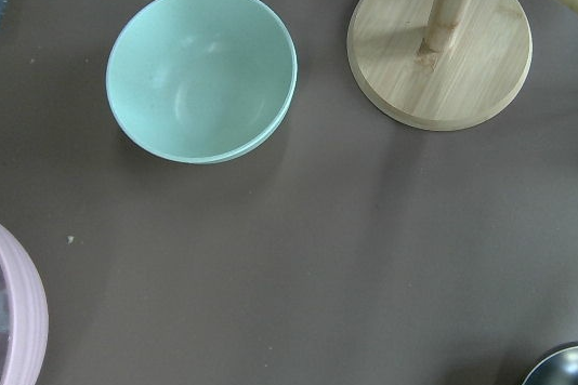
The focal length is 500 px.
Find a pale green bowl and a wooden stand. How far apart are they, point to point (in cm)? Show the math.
Pale green bowl: at (202, 65), depth ≈ 40.0 cm
Wooden stand: at (441, 48), depth ≈ 39.7 cm
Difference in the image plane ≈ 19.0 cm
Depth difference = 40.0 - 39.7 = 0.3 cm
Straight-line distance = √(difference in the image plane² + depth difference²) = √(19.0² + 0.3²) = 19.0 cm
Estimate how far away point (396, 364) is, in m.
0.36
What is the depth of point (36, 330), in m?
0.30
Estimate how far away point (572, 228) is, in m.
0.38
